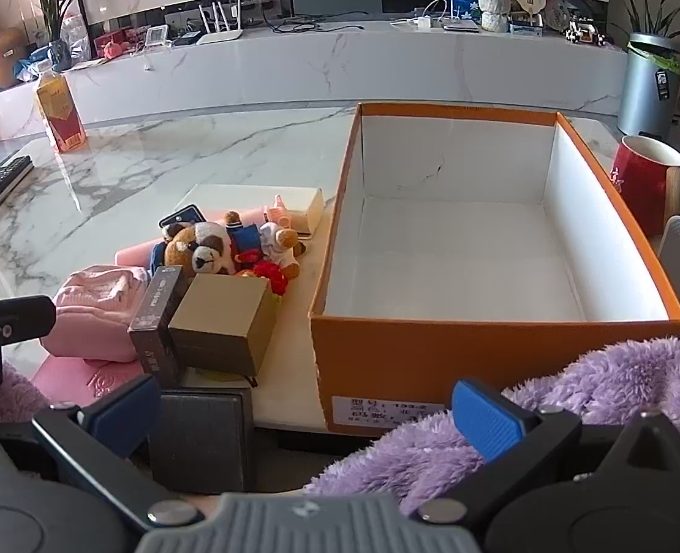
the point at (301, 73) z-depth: 1.73 m.
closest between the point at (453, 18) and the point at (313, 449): The point at (313, 449).
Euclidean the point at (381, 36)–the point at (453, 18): 0.34 m.
